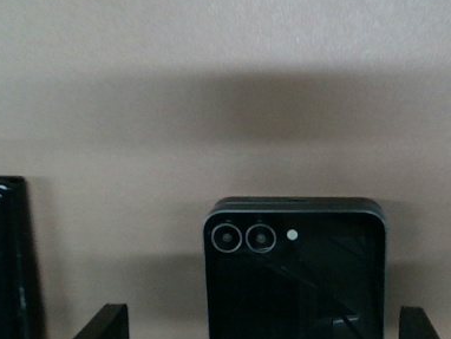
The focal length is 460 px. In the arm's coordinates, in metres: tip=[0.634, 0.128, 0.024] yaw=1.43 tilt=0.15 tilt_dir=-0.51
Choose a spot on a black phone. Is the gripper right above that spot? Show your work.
Black phone: pixel (294, 295)
Spot straight below the gripper: (268, 299)
Gap right in the image ≈ 0.010 m
Gap up in the image ≈ 0.001 m
Image right, in the arm's axes = (cos(yaw), sin(yaw)) = (cos(1.43), sin(1.43)) = (0.140, 0.990)
Image up, in the arm's axes = (-sin(yaw), cos(yaw)) = (-0.990, 0.140)
Move = gap right * image right + gap up * image up = 0.010 * (0.140, 0.990) + 0.001 * (-0.990, 0.140) = (0.000, 0.010) m
New position = tip + move = (0.634, 0.128) + (0.000, 0.010) = (0.634, 0.138) m
Distance to move = sqrt(0.000^2 + 0.010^2) = 0.010 m
Lined up (within 0.02 m)? 0.010 < 0.02, so yes
